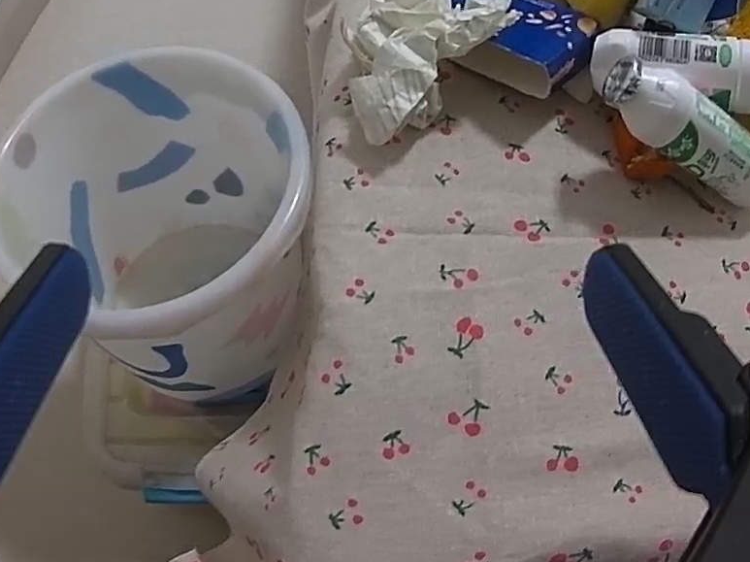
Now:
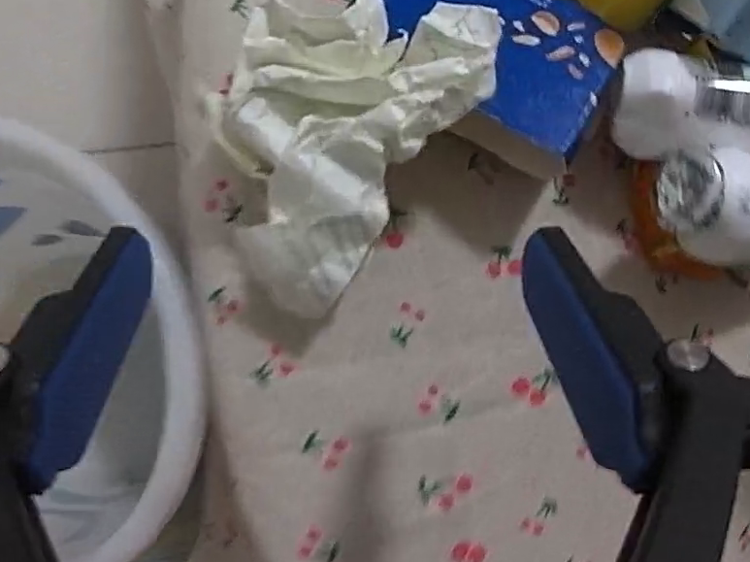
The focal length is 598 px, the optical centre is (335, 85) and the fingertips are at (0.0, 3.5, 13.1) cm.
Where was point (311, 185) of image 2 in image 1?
[395, 56]
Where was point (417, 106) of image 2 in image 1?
[456, 22]
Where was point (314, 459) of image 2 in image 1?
[371, 236]
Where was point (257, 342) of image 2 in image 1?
[349, 164]
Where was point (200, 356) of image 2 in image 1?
[311, 171]
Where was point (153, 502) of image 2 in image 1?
[256, 253]
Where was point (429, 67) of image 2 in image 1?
[466, 11]
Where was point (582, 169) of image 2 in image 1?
[579, 115]
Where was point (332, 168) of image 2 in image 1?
[408, 51]
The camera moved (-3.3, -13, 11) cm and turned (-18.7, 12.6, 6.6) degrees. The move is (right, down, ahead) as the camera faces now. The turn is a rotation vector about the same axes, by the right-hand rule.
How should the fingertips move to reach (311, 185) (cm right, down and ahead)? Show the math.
In image 1: (395, 56)
Lens distortion: small
With the camera's turn undone = (395, 56) rotated by (18.7, -12.6, -6.6) degrees = (246, -151)
Shift in y = -151 - 185 = -336 px
Pixels from centre = -151 - 85 = -236 px
Depth = (focal length × move down - pixels from centre × move ahead) / shift = (598 × (-13) - (-236) × 11) / (-336) = (-7774 - (-2596)) / (-336) = -5178 / (-336) = 15.4 cm
Right of the camera = (x - centre x) × depth / focal length = (311 - 335) × 15.4 / 598 = -0.6 cm
Down from the camera = (y - centre y) × depth / focal length = (185 - 85) × 15.4 / 598 = 2.6 cm
From the fingertips = (right, down, depth) - fingertips = (-0.6, 2.6, 15.4) - (0.0, 3.5, 13.1) = (-0.6, -0.9, 2.3) cm
Would the fingertips close on that exact spot? no
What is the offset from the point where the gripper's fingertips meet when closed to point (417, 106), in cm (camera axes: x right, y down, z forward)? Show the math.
In image 1: (456, 22)
Lens distortion: small
With the camera's turn undone = (456, 22) rotated by (18.7, -12.6, -6.6) degrees = (307, -194)
Shift in y = -194 - 106 = -300 px
Pixels from centre = -194 - 85 = -279 px
Depth = (focal length × move down - pixels from centre × move ahead) / shift = (598 × (-13) - (-279) × 11) / (-300) = (-7774 - (-3069)) / (-300) = -4705 / (-300) = 15.7 cm
Right of the camera = (x - centre x) × depth / focal length = (417 - 335) × 15.7 / 598 = 2.2 cm
Down from the camera = (y - centre y) × depth / focal length = (106 - 85) × 15.7 / 598 = 0.6 cm
From the fingertips = (right, down, depth) - fingertips = (2.2, 0.6, 15.7) - (0.0, 3.5, 13.1) = (2.2, -2.9, 2.6) cm
Would the fingertips close on that exact spot? no
